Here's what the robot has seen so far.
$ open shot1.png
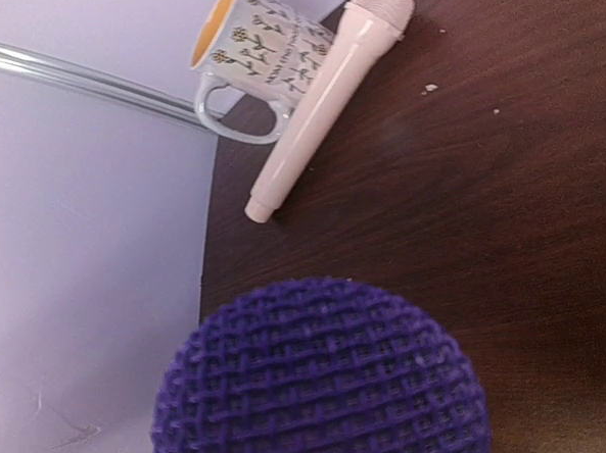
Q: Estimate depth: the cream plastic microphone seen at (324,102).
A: ~0.252 m
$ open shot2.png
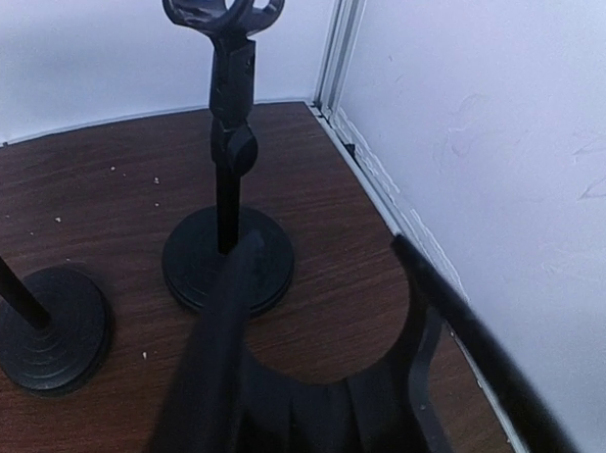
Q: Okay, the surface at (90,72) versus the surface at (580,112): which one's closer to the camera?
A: The surface at (580,112)
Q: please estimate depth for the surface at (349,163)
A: ~0.415 m
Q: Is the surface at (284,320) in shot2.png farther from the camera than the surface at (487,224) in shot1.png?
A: Yes
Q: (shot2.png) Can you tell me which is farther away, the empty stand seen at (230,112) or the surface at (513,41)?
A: The surface at (513,41)
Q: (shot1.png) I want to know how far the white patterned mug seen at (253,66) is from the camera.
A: ~0.248 m
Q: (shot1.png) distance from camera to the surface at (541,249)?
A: ~0.135 m
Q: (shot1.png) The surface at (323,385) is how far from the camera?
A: ~0.071 m
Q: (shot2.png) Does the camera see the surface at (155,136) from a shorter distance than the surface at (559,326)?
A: No
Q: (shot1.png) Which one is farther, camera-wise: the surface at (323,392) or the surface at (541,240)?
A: The surface at (541,240)
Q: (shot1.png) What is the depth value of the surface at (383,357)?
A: ~0.075 m
